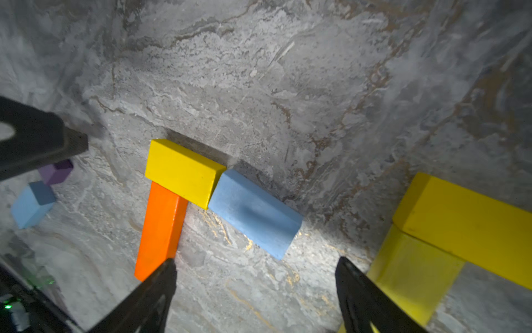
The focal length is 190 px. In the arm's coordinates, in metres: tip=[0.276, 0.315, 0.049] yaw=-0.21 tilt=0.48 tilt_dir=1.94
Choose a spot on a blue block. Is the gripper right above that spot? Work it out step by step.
Blue block: pixel (255, 213)
Where the gripper would land: (269, 244)
Error right in the picture ≈ -0.010 m
Error up in the picture ≈ 0.019 m
Picture right, in the arm's axes = (cos(yaw), sin(yaw)) = (cos(-0.21), sin(-0.21)) = (0.978, -0.208)
Picture up, in the arm's axes = (-sin(yaw), cos(yaw)) = (0.208, 0.978)
Move = error right · picture right + error up · picture up = -0.010 · (0.978, -0.208) + 0.019 · (0.208, 0.978) = (-0.006, 0.021) m
Goal = tip + move = (0.276, 0.315) + (-0.006, 0.021) = (0.270, 0.336) m
Distance to move = √((-0.006)² + 0.021²) = 0.022 m
Lined up (within 0.02 m)? 0.022 ≥ 0.02, so no
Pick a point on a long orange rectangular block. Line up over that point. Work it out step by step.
Long orange rectangular block: pixel (167, 205)
Where the gripper would land: (269, 244)
Error right in the picture ≈ -0.083 m
Error up in the picture ≈ 0.016 m
Picture right, in the arm's axes = (cos(yaw), sin(yaw)) = (cos(-0.21), sin(-0.21)) = (0.978, -0.208)
Picture up, in the arm's axes = (-sin(yaw), cos(yaw)) = (0.208, 0.978)
Move = error right · picture right + error up · picture up = -0.083 · (0.978, -0.208) + 0.016 · (0.208, 0.978) = (-0.078, 0.033) m
Goal = tip + move = (0.276, 0.315) + (-0.078, 0.033) = (0.198, 0.348) m
Distance to move = √((-0.078)² + 0.033²) = 0.085 m
Lined up before the move (within 0.02 m)? 0.085 ≥ 0.02, so no
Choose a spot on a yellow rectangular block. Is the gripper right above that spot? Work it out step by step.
Yellow rectangular block: pixel (185, 172)
Where the gripper would land: (269, 244)
Error right in the picture ≈ -0.063 m
Error up in the picture ≈ 0.041 m
Picture right, in the arm's axes = (cos(yaw), sin(yaw)) = (cos(-0.21), sin(-0.21)) = (0.978, -0.208)
Picture up, in the arm's axes = (-sin(yaw), cos(yaw)) = (0.208, 0.978)
Move = error right · picture right + error up · picture up = -0.063 · (0.978, -0.208) + 0.041 · (0.208, 0.978) = (-0.053, 0.053) m
Goal = tip + move = (0.276, 0.315) + (-0.053, 0.053) = (0.223, 0.368) m
Distance to move = √((-0.053)² + 0.053²) = 0.075 m
Lined up (within 0.02 m)? 0.075 ≥ 0.02, so no
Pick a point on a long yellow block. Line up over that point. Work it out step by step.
Long yellow block: pixel (470, 224)
Where the gripper would land: (269, 244)
Error right in the picture ≈ 0.096 m
Error up in the picture ≈ 0.025 m
Picture right, in the arm's axes = (cos(yaw), sin(yaw)) = (cos(-0.21), sin(-0.21)) = (0.978, -0.208)
Picture up, in the arm's axes = (-sin(yaw), cos(yaw)) = (0.208, 0.978)
Move = error right · picture right + error up · picture up = 0.096 · (0.978, -0.208) + 0.025 · (0.208, 0.978) = (0.099, 0.004) m
Goal = tip + move = (0.276, 0.315) + (0.099, 0.004) = (0.375, 0.319) m
Distance to move = √(0.099² + 0.004²) = 0.099 m
Lined up before the move (within 0.02 m)? 0.099 ≥ 0.02, so no
